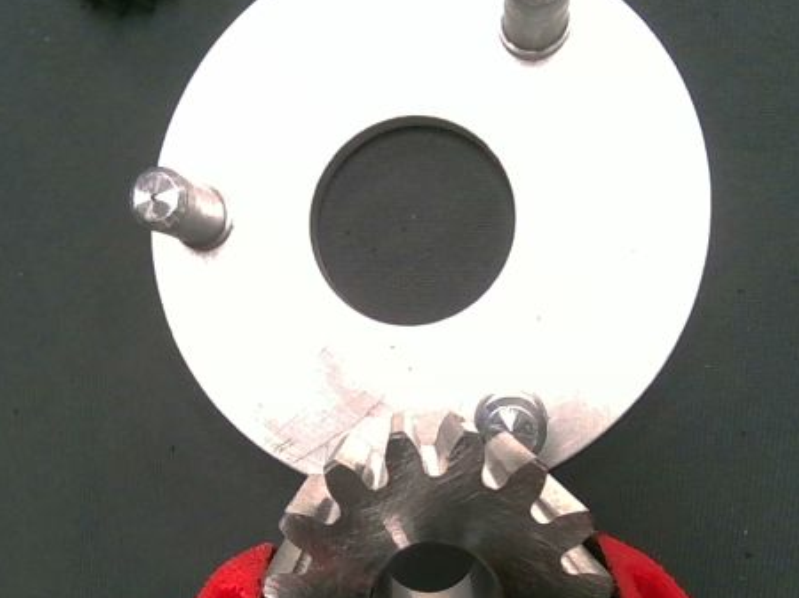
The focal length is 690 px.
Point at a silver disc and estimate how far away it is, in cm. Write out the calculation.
Pixel: (350, 47)
Opposite edges: (231, 218), (709, 218)
Apparent span = 709 - 231 = 478 px
Real span ~ 11.4 cm
Distance from the camera = focal length * real span / apparent span = 690 * 11.4 / 478 = 16.5 cm
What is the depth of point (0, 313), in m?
0.20
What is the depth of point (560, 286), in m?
0.16
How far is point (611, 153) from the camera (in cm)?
15.7
